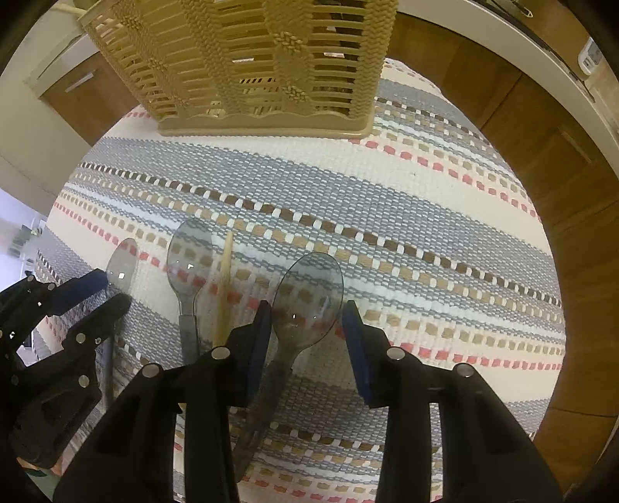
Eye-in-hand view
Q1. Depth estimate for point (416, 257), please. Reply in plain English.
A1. The photo places point (416, 257) at a depth of 13.4 cm.

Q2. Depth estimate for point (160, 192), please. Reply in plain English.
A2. The photo places point (160, 192) at a depth of 15.3 cm.

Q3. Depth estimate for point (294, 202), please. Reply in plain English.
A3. The photo places point (294, 202) at a depth of 14.5 cm.

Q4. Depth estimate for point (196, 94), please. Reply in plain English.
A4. The photo places point (196, 94) at a depth of 12.0 cm.

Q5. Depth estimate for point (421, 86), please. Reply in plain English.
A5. The photo places point (421, 86) at a depth of 17.3 cm.

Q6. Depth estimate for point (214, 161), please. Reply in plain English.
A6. The photo places point (214, 161) at a depth of 15.6 cm.

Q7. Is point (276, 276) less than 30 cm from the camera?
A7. Yes

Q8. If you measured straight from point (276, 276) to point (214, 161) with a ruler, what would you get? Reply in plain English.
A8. The vector from point (276, 276) to point (214, 161) has a length of 9.7 cm.

